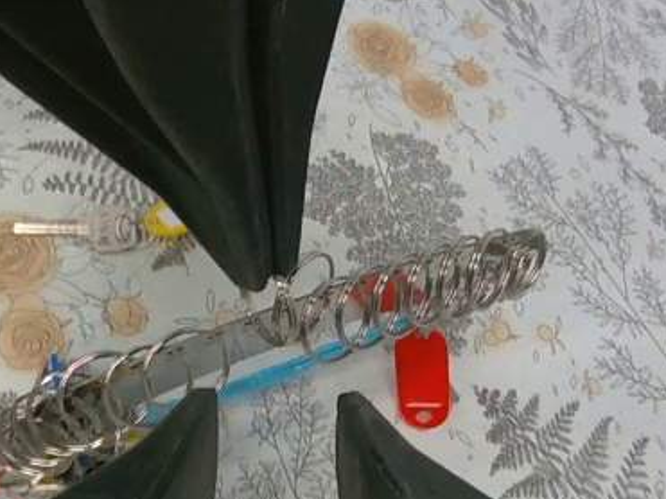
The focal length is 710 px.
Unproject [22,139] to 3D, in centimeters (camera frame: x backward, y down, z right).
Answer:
(-31.9, -5.1, -14.3)

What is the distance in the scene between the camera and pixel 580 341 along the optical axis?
0.352 metres

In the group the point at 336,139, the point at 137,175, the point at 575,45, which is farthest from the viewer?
the point at 575,45

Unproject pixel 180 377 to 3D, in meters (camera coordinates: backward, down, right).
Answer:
(-0.166, 0.031, -0.037)

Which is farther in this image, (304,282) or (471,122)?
(471,122)

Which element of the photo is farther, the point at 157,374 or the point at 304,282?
the point at 304,282

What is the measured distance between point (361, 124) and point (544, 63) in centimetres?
13.9

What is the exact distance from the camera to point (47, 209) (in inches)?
12.00

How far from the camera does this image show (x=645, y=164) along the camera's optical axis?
429 millimetres

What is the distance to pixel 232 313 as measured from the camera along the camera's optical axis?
30.5 centimetres

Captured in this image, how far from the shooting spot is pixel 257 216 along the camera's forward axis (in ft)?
0.432

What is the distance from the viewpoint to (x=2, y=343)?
10.61 inches

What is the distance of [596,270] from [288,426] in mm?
191

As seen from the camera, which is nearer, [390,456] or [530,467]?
[390,456]

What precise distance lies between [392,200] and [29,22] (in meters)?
0.262

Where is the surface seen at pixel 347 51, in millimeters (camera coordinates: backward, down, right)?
(-405, -110, 7)

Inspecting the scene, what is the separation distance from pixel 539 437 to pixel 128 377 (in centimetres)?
21.7

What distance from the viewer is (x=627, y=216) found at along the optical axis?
15.90 inches

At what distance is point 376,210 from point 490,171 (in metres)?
0.076

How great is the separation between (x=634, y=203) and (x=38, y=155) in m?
0.318

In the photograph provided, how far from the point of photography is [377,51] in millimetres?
412

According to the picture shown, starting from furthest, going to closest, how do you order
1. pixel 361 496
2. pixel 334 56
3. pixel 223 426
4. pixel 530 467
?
pixel 334 56
pixel 530 467
pixel 223 426
pixel 361 496

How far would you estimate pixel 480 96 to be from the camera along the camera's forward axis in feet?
1.372
